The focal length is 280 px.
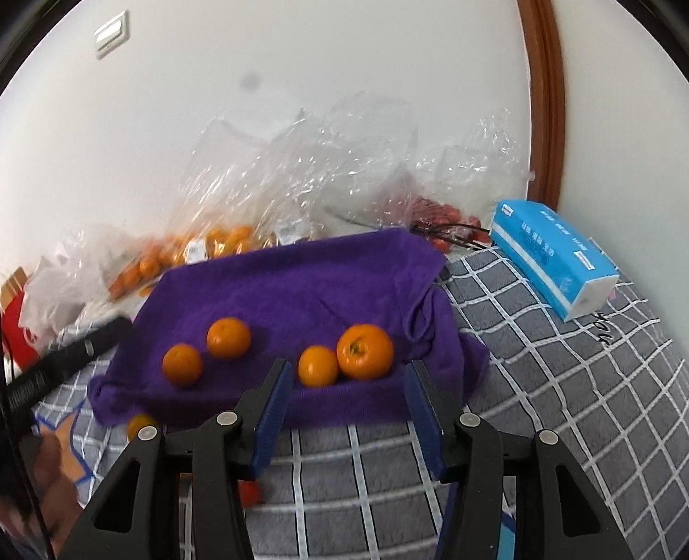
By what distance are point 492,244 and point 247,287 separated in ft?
1.041

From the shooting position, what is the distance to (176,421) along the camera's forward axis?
181 mm

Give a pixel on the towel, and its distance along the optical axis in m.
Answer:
(294, 285), 0.315 m

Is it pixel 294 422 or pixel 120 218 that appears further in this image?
pixel 120 218

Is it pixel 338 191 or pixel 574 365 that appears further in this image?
pixel 338 191

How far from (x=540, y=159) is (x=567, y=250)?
1.123ft

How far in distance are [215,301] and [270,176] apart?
194 mm

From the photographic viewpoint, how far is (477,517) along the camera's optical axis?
36 millimetres

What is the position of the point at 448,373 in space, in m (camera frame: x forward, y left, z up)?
(0.163, -0.067, -0.060)

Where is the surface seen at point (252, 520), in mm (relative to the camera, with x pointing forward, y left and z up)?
(123, 61, -155)

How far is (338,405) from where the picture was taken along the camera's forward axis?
168mm

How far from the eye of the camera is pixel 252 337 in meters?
0.259

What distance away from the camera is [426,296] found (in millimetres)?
232

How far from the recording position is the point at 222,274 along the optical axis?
335 mm

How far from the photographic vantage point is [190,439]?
0.063m

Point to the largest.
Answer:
[364, 351]

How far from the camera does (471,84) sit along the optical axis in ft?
1.191

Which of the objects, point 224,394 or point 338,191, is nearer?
point 224,394

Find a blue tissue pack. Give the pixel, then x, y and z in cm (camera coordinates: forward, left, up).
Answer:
(555, 258), at (21.2, -20.3, 2.4)

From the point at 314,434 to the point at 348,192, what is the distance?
262 mm
